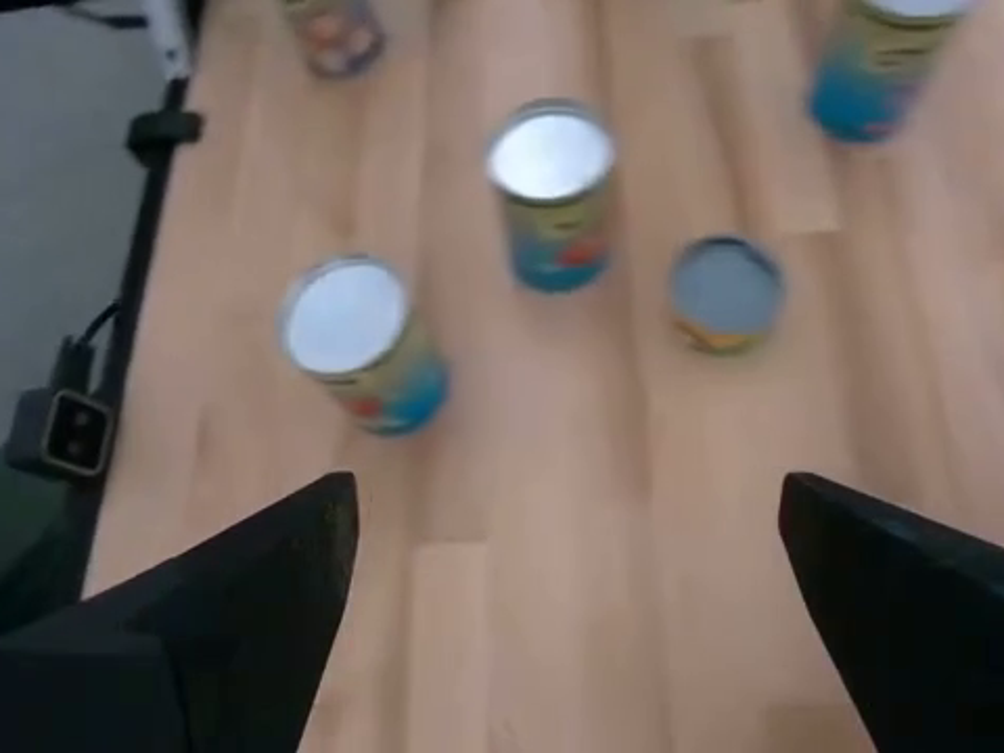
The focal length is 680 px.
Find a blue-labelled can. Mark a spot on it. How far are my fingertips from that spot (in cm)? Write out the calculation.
Where the fingertips would meet: pixel (584, 498), depth: about 10.9 cm
Blue-labelled can: pixel (551, 153), depth: about 36.0 cm
Ahead = object depth - fingertip depth = 36.0 - 10.9 = 25.1 cm
Right of the fingertips: about 0.7 cm
Down from the fingertips: about -13.9 cm
Distance = sqrt(ahead^2 + right^2 + down^2) = sqrt(25.1^2 + 0.7^2 + (-13.9)^2) = 28.7 cm
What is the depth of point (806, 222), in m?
0.433
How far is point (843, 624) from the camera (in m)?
0.091
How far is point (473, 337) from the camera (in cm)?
43.1
